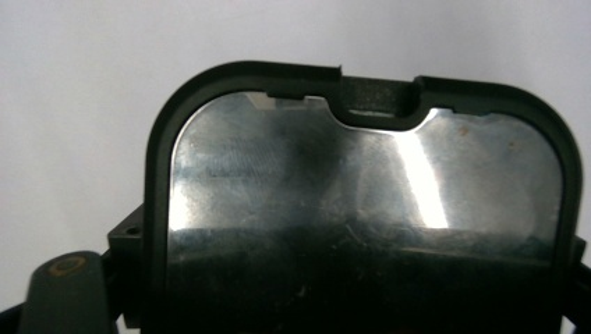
**So how far is the surface at column 14, row 127 from the surface at column 124, row 195?**
Approximately 2.4 inches.

**Please report the distance between the lens and the surface at column 243, row 32.**
That's 5.7 inches.

**How far into the scene is the surface at column 14, row 127, counting from the camera?**
Around 5.8 inches.

**Where along the depth axis is the surface at column 124, row 195, counting from the camera?**
About 6.1 inches from the camera.

**How far is the surface at column 174, row 64 from me, looking through this camera?**
Depth: 5.8 inches.

**I want to know how far the surface at column 91, row 238 is from the camera.**
Around 6.2 inches.

**Distance, the surface at column 91, row 238 to the surface at column 174, row 64?**
My estimate is 3.9 inches.

**What is the depth value of the surface at column 88, row 152?**
Maybe 5.9 inches.

